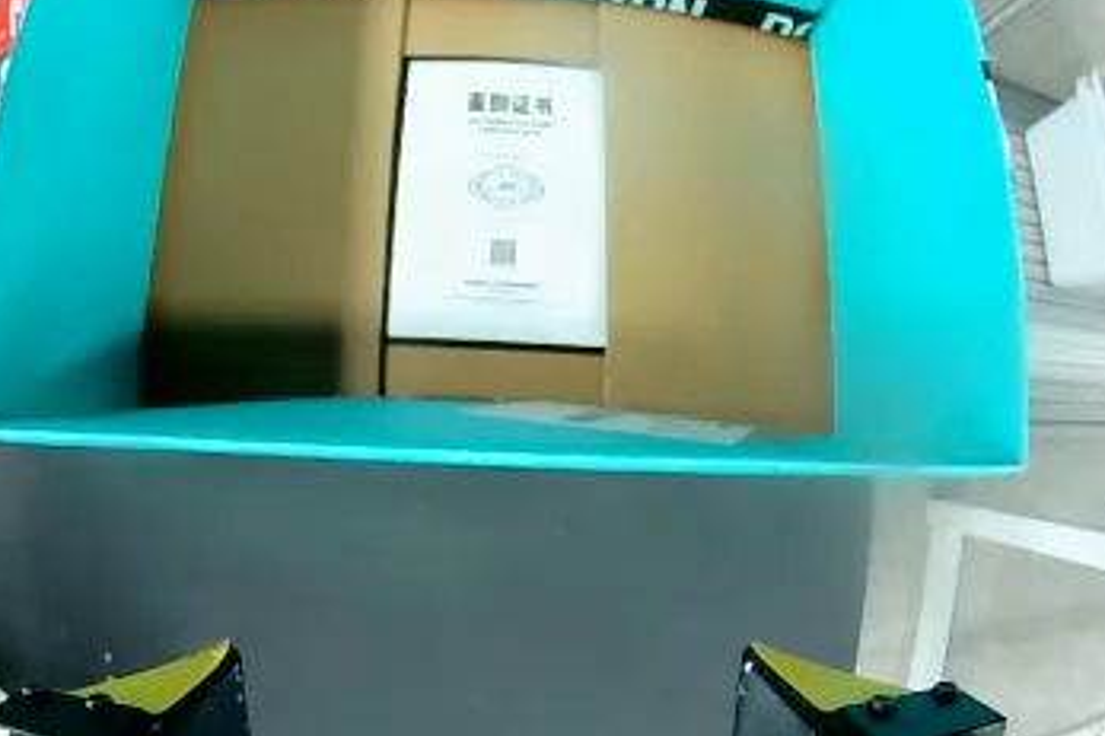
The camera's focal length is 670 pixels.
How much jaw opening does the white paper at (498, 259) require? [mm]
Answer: roughly 111 millimetres
